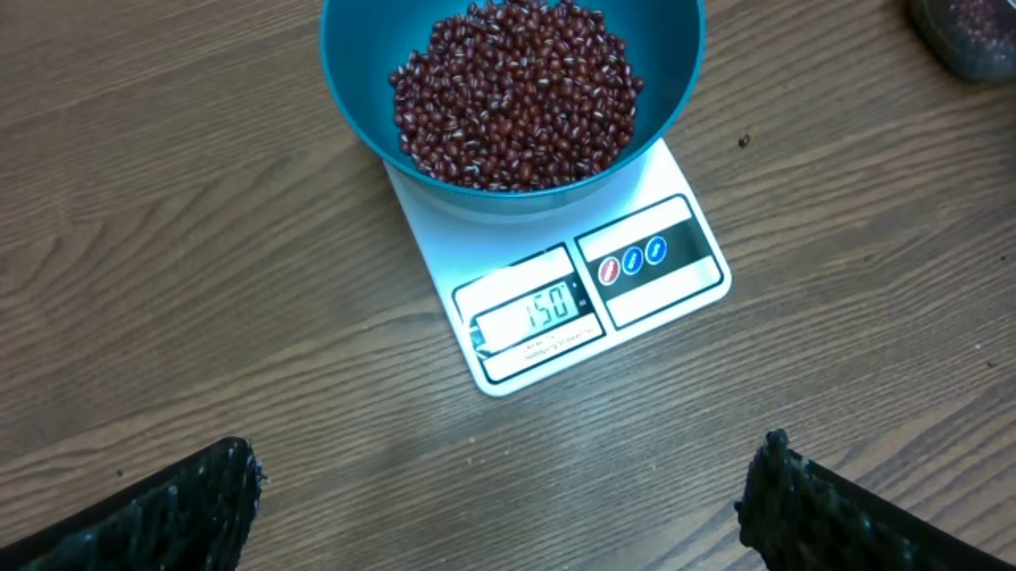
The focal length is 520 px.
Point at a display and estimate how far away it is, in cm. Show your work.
Pixel: (542, 310)
Edge pixels: (483, 336), (572, 297)
Apparent span = √((572 - 483)² + (336 - 297)²) = 97 px
Actual span ≈ 5.2 cm
Depth = focal length × actual span / apparent span = 520 × 5.2 / 97 = 27.9 cm
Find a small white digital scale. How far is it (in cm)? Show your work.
Pixel: (565, 278)
Edge pixels: (435, 283), (685, 180)
Apparent span = √((685 - 435)² + (283 - 180)²) = 270 px
Actual span ≈ 15.1 cm
Depth = focal length × actual span / apparent span = 520 × 15.1 / 270 = 29.1 cm
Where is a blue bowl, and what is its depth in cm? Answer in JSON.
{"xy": [372, 30], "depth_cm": 25.9}
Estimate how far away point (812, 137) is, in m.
0.32
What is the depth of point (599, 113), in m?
0.27
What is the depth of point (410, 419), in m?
0.28
